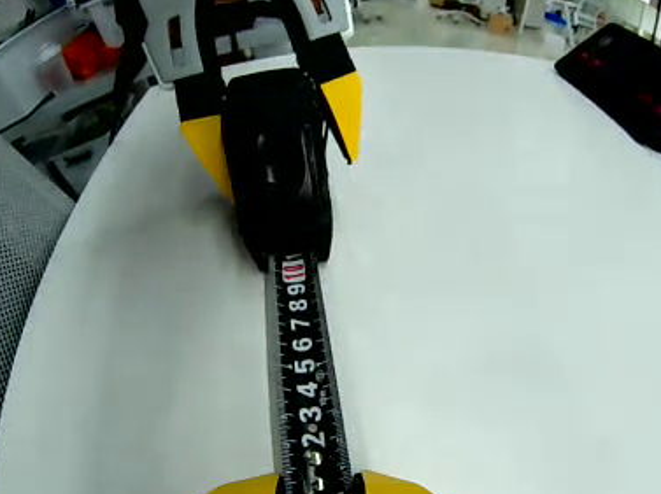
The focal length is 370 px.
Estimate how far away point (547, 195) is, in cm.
21.2
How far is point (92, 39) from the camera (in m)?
0.85
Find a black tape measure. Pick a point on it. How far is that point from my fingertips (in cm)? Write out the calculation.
Where the fingertips would meet: at (329, 462), depth ≈ 12.5 cm
Black tape measure: at (305, 393), depth ≈ 13.5 cm
Forward = object depth − fingertip depth = 13.5 − 12.5 = 1.0 cm
Right of the fingertips ≈ -0.9 cm
Down from the fingertips ≈ -2.4 cm
Total distance = √(forward² + right² + down²) = √(1.0² + (-0.9)² + (-2.4)²) = 2.8 cm
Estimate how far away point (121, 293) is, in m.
0.19
